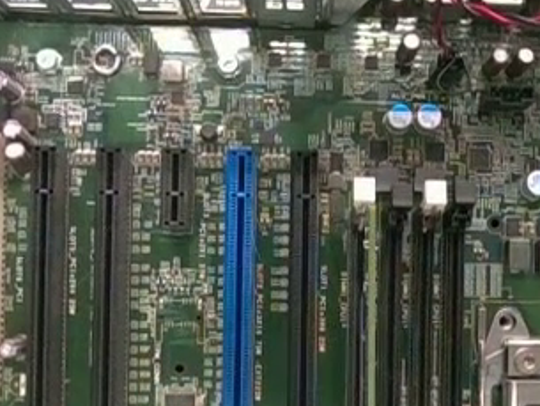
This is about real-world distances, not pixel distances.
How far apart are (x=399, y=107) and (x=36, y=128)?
0.12 m

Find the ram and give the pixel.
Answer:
(372,378)

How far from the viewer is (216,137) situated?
0.24 m

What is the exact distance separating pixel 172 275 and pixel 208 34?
8.1 centimetres

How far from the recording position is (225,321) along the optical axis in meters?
0.22

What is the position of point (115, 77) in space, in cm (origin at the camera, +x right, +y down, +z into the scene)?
(-5.0, -4.1, 24.2)

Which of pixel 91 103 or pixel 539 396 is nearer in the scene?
pixel 539 396

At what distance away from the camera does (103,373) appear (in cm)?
22.4

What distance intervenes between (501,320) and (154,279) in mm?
115

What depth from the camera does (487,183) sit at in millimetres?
230

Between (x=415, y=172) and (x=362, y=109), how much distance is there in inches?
1.11

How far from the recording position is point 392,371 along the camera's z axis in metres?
0.22

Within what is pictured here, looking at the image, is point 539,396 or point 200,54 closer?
point 539,396

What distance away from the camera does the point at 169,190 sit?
0.751 ft

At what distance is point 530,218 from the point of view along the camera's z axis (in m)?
0.23

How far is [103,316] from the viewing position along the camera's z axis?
227mm

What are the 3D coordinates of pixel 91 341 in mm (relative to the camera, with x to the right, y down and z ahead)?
(-58, 45, 229)
